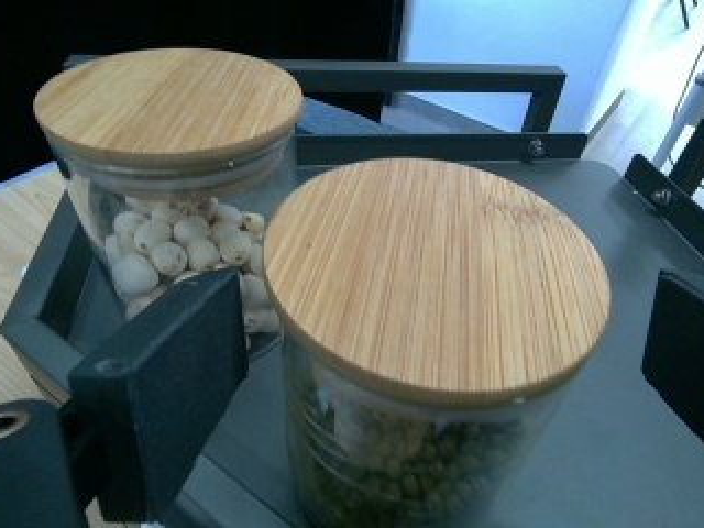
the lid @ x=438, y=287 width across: 6 cm
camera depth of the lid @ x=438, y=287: 9 cm
